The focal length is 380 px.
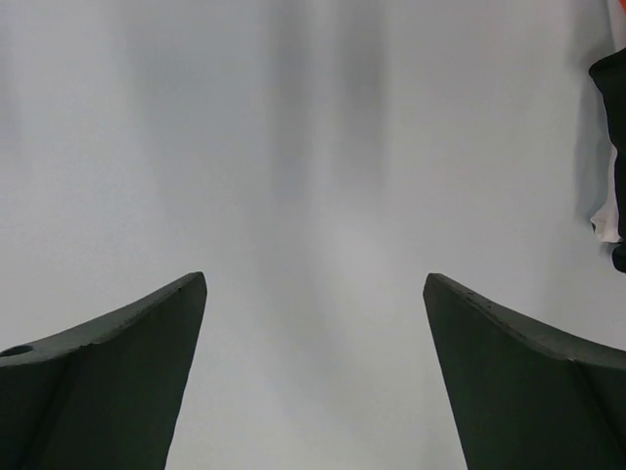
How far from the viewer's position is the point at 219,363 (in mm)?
326

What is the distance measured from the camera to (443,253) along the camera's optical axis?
0.867 feet

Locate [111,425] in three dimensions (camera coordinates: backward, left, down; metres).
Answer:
(-0.084, 0.046, 0.042)

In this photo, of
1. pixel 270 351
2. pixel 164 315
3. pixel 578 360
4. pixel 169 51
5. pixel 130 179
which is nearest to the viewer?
pixel 578 360

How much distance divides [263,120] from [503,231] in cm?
17.4

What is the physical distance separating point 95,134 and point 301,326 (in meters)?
0.203

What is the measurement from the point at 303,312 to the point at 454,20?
0.712 ft

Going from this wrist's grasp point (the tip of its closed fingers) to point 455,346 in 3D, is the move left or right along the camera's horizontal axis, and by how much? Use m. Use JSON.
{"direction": "right", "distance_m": 0.044}

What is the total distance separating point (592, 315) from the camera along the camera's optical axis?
26.9cm

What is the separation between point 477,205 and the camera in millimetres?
249

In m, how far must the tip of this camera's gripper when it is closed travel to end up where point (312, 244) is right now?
0.125

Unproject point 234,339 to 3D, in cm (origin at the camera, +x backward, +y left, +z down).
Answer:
(-31.4, 6.8, 8.3)

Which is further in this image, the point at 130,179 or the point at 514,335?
the point at 130,179

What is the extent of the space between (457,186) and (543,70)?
80mm

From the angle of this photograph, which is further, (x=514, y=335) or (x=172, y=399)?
(x=172, y=399)

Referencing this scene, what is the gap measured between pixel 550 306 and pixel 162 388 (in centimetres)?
26.4

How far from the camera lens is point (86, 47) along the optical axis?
24.1cm

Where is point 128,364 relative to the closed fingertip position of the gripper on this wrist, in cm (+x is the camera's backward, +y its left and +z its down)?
(5.9, 4.4, 1.4)

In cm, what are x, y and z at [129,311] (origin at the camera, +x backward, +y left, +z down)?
(-10.2, 5.0, 2.0)

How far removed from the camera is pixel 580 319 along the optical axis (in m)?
0.271

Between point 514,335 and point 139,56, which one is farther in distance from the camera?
point 139,56

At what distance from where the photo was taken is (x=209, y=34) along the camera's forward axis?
230 mm

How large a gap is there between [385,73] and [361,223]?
96mm

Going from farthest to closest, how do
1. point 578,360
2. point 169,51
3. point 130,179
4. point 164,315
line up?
1. point 130,179
2. point 169,51
3. point 164,315
4. point 578,360

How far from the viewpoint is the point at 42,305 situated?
0.326 metres

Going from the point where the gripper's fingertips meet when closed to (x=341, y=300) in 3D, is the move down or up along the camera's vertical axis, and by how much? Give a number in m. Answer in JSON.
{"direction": "down", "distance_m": 0.030}

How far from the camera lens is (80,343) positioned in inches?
3.20
